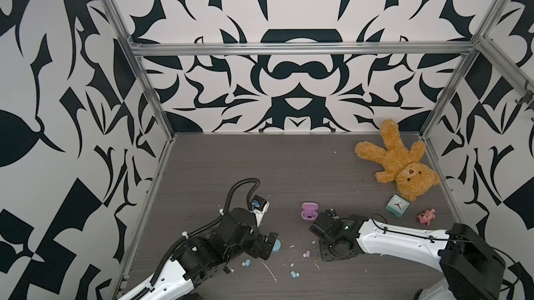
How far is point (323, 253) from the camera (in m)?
0.779
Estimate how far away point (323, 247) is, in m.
0.786
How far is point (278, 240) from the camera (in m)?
0.893
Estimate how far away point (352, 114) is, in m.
1.219
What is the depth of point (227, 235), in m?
0.549
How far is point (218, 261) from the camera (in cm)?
54.0
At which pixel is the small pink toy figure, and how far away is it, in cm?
(425, 217), 94.6 cm
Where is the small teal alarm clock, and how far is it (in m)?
(396, 204), 0.991 m
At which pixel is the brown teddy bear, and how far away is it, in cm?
(414, 178), 98.1 cm
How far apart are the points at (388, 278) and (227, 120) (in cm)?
89.6
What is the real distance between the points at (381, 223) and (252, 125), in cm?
82.0
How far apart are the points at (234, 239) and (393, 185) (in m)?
0.725
